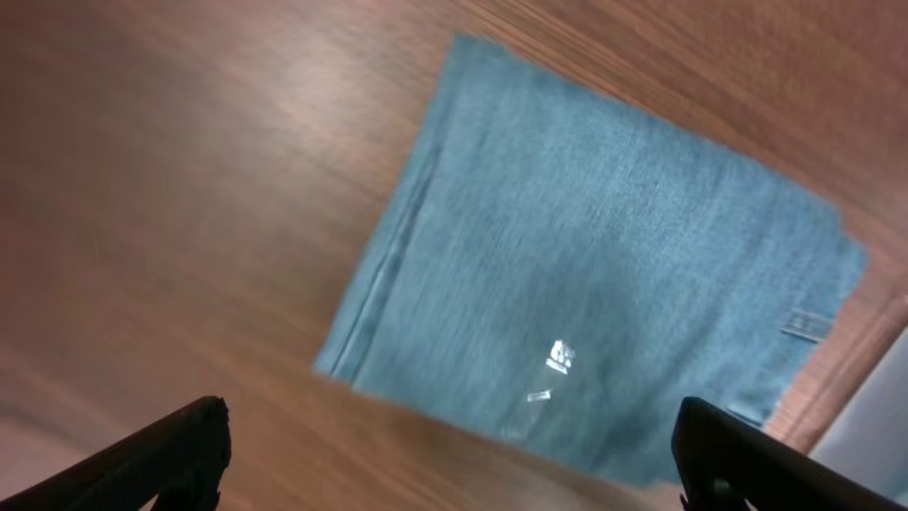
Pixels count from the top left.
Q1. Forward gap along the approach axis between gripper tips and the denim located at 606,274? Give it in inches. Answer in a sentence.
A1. The axial distance from the jaws to the denim located at 606,274 is 5 in.

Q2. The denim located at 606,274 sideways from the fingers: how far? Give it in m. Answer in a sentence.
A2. The off-center distance of the denim located at 606,274 from the gripper centerline is 0.07 m right.

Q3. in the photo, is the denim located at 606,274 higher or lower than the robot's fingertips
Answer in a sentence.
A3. In the photo, the denim located at 606,274 appears higher than the robot's fingertips.

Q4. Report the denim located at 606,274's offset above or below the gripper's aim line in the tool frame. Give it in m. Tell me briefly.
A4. You'd move 0.03 m down.

